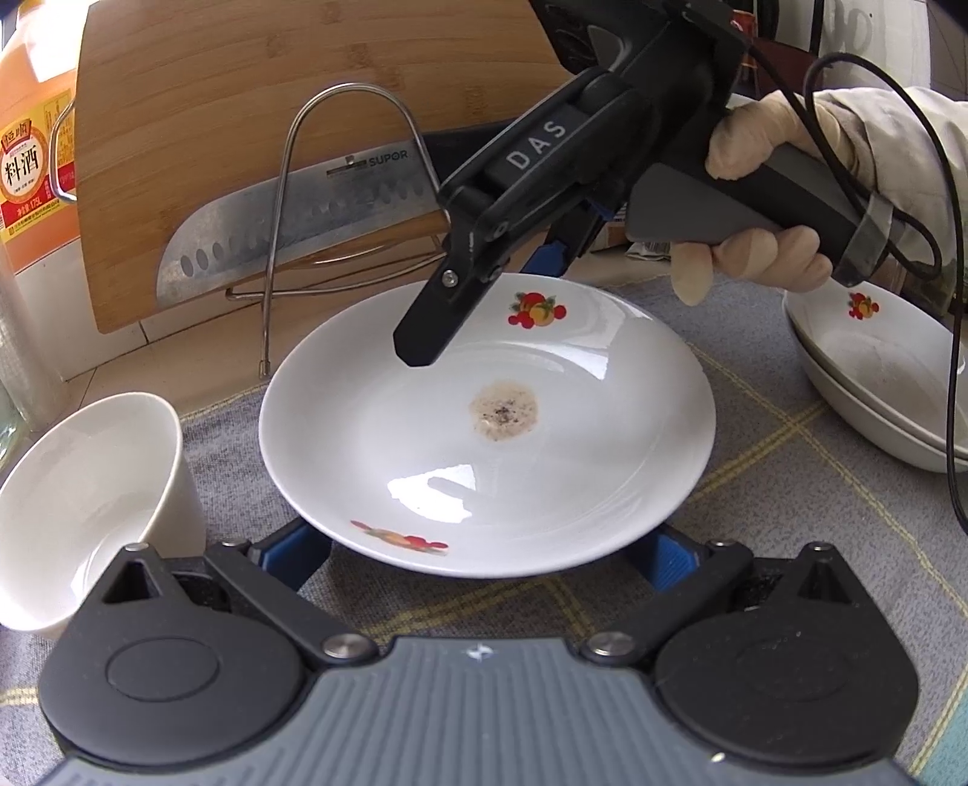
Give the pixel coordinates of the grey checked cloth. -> column 755, row 423
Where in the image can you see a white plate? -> column 423, row 459
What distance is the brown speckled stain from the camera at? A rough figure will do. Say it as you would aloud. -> seven inches
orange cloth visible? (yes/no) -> no
